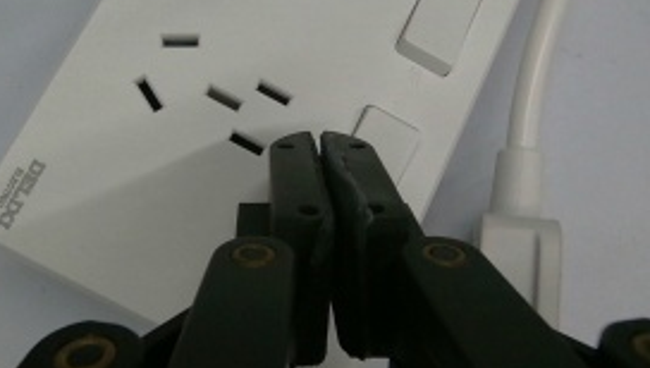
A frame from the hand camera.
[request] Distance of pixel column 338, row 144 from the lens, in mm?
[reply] 94mm
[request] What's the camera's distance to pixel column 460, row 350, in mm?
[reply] 58mm
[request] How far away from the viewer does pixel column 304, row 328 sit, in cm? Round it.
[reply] 8cm
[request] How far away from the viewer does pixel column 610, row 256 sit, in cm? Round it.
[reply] 15cm
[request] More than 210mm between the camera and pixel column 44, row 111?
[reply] no
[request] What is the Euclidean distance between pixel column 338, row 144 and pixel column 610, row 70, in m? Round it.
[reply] 0.11m
